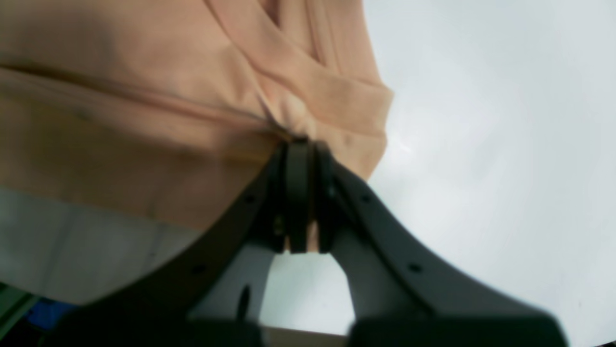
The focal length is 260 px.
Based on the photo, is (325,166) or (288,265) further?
(288,265)

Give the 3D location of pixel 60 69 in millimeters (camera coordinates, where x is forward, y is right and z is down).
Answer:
(105, -100, -42)

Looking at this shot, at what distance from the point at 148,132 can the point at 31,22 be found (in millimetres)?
58

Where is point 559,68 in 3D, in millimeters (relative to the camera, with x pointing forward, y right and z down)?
(153, 148, -62)

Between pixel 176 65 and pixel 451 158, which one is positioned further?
pixel 451 158

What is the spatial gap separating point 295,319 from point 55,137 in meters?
0.163

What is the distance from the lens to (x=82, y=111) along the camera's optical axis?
11.0cm

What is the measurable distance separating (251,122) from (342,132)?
1.74 inches

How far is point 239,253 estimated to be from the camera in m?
0.065

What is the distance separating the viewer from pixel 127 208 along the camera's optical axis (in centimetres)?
13.0

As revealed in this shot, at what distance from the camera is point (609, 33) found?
0.496 ft

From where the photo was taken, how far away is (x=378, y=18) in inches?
5.35

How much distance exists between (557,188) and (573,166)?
17 millimetres

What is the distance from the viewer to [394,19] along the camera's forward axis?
13.7 centimetres

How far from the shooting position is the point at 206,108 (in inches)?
4.60

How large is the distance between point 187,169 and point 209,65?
0.049 m

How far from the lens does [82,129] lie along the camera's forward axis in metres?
0.113

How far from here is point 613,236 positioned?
0.191m

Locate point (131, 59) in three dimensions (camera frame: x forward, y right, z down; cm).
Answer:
(10.7, -7.3, -4.7)

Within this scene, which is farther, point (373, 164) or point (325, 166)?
point (373, 164)

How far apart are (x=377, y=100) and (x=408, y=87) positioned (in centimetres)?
3.1
